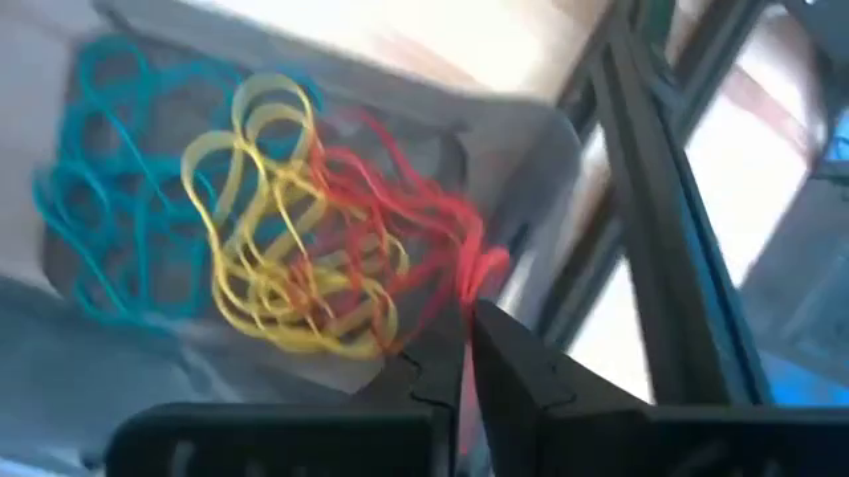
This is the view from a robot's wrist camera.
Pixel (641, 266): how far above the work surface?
108 millimeters
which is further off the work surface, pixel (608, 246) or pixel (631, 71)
pixel (631, 71)
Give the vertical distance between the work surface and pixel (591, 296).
18 millimeters
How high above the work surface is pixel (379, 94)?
0 millimeters
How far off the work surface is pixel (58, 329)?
0 millimeters
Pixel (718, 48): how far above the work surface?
17 millimeters
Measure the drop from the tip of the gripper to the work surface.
122 millimeters
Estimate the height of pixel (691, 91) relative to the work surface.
19 millimeters
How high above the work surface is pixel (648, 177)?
90 millimeters
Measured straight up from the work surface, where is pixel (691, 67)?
17 millimeters
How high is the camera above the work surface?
218 millimeters
